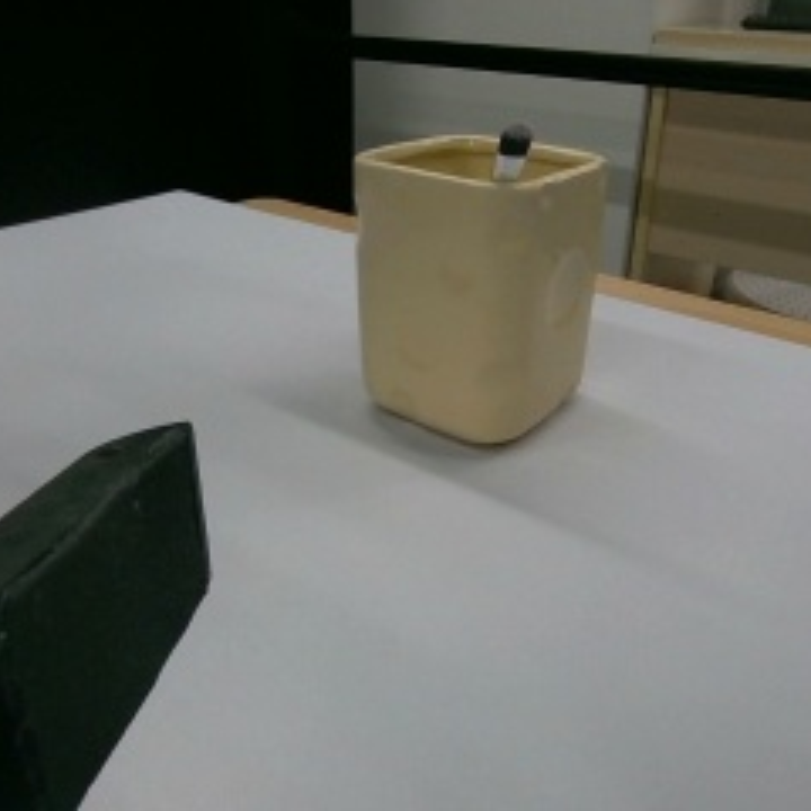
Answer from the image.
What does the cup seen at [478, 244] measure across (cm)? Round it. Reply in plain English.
The cup seen at [478, 244] has a width of 10 centimeters.
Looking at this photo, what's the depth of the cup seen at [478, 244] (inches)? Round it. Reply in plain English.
The cup seen at [478, 244] has a depth from the camera of 10 inches.
